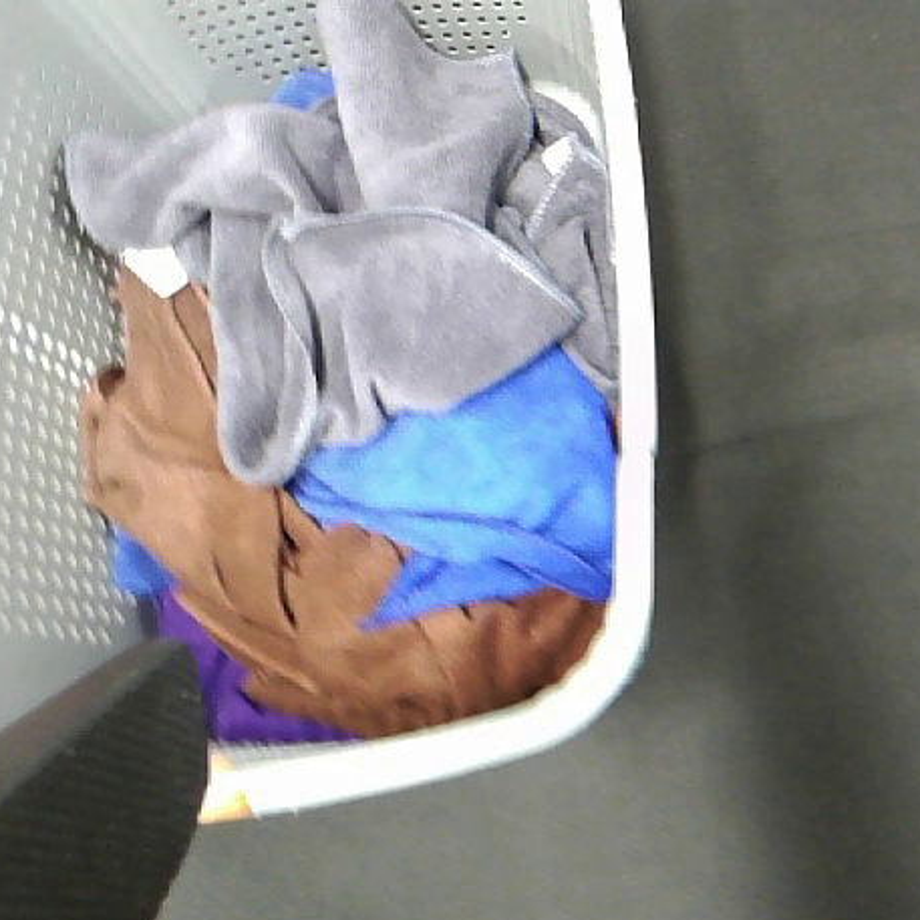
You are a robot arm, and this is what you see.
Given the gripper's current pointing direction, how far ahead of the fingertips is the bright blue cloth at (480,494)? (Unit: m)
Roughly 0.283 meters.
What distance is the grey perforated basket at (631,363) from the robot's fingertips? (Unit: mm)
Roughly 215 millimeters.
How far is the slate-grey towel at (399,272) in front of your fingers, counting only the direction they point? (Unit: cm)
Roughly 32.0 centimeters.
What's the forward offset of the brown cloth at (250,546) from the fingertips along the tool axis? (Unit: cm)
Roughly 29.4 centimeters.
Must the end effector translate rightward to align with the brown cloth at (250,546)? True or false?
False.
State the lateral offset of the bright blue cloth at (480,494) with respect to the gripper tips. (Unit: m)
0.040 meters to the left.
